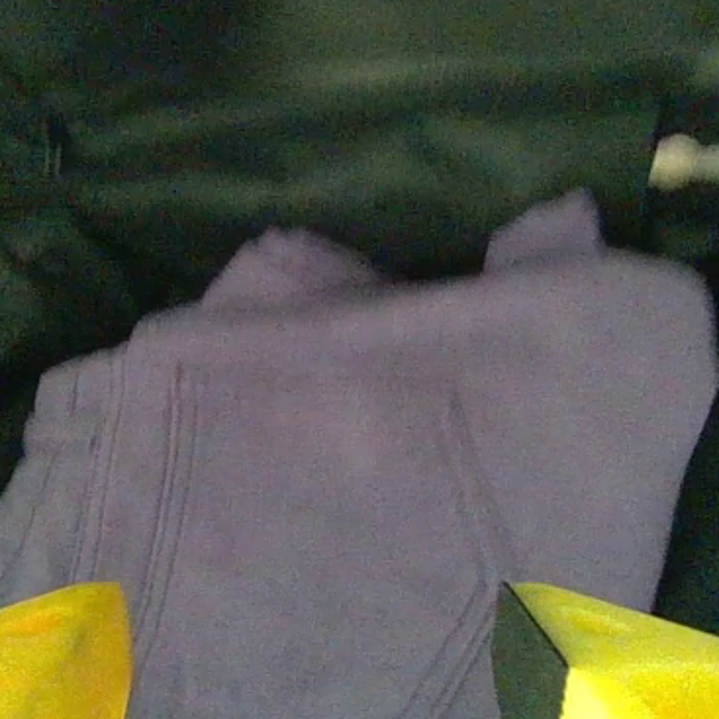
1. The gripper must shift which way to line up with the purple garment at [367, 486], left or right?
Pretty sure it's right.
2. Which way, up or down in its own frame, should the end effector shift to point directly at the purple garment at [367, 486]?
Shift down.
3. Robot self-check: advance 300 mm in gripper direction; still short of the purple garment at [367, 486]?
nope
